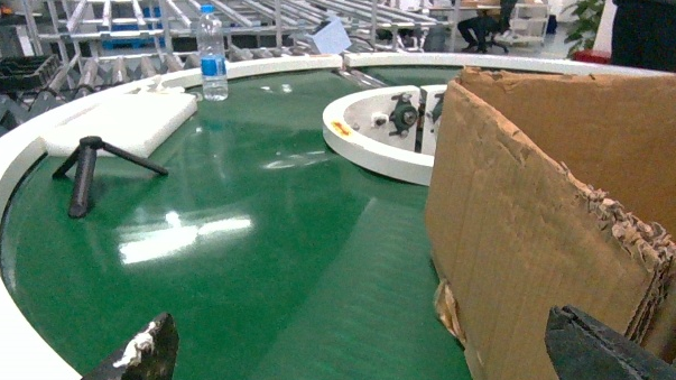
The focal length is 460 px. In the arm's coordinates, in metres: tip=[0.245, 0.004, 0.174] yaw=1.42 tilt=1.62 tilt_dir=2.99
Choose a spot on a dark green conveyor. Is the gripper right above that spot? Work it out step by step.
Dark green conveyor: at (262, 270)
Where the gripper would land: below the picture
Gap right in the picture ≈ -0.076 m
Gap up in the picture ≈ 0.336 m
Picture right, in the arm's axes = (cos(yaw), sin(yaw)) = (cos(1.42), sin(1.42)) = (0.150, 0.989)
Picture up, in the arm's axes = (-sin(yaw), cos(yaw)) = (-0.989, 0.150)
Move = gap right × picture right + gap up × picture up = -0.076 × (0.150, 0.989) + 0.336 × (-0.989, 0.150) = (-0.344, -0.025) m
Target = tip + move = (0.245, 0.004) + (-0.344, -0.025) = (-0.099, -0.021) m
Length of the move = √((-0.344)² + (-0.025)²) = 0.345 m
Lined up (within 0.02 m)? 0.345 ≥ 0.02, so no
